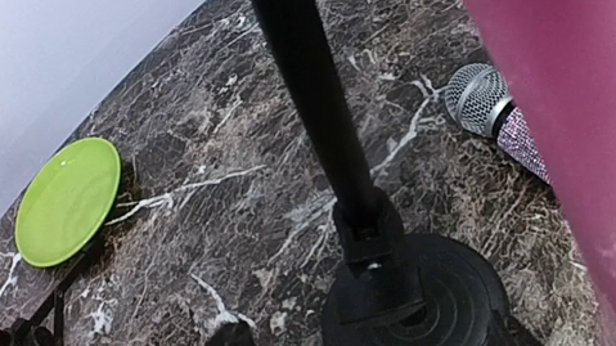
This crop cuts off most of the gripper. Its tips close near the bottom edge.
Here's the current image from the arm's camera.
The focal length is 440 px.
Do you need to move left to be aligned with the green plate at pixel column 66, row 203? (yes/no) yes
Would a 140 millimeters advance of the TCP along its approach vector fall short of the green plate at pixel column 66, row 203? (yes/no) yes
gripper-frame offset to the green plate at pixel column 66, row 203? left by 303 millimeters; down by 154 millimeters; forward by 239 millimeters
